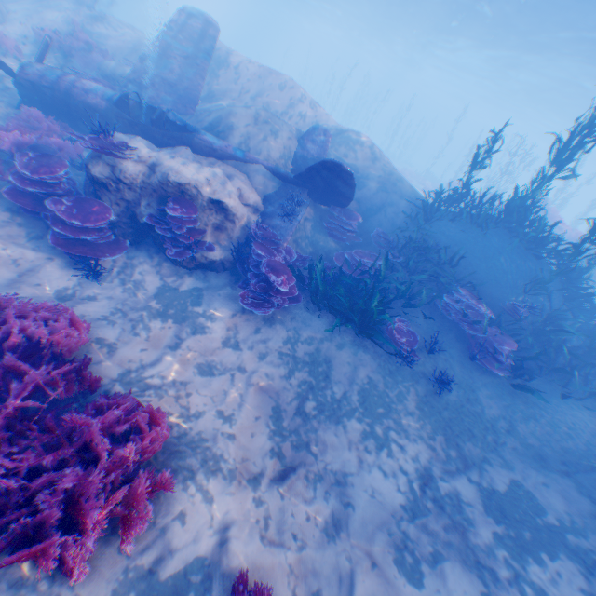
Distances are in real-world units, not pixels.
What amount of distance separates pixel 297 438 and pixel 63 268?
6.02 metres

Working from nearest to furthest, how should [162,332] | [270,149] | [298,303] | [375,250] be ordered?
[162,332]
[298,303]
[270,149]
[375,250]

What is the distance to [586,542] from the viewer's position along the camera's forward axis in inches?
182

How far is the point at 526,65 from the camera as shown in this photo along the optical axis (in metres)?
28.3

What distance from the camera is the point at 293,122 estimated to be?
13211mm

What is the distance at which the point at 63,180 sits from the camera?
269 inches

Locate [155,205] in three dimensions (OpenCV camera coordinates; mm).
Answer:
(-3369, -2198, 7070)

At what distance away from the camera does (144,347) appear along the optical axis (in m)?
5.80

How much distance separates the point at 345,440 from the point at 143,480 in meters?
3.45

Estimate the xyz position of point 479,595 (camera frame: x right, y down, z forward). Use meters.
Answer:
(2.38, 3.91, 3.92)

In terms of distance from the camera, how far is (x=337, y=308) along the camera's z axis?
24.8ft

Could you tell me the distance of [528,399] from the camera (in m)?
6.98

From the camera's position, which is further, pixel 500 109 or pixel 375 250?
pixel 500 109

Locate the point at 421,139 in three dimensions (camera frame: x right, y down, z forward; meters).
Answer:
(21.01, -27.04, 50.75)

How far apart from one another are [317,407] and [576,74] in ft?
120

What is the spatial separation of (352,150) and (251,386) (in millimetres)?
10344

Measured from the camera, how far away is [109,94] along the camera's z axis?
348 inches

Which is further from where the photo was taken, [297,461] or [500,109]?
[500,109]

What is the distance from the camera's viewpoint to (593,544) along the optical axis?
15.1ft

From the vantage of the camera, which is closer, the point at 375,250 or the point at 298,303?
the point at 298,303

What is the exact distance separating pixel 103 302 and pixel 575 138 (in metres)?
12.9

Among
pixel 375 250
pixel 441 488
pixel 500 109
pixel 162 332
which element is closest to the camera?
pixel 441 488

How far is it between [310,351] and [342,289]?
2.26 meters
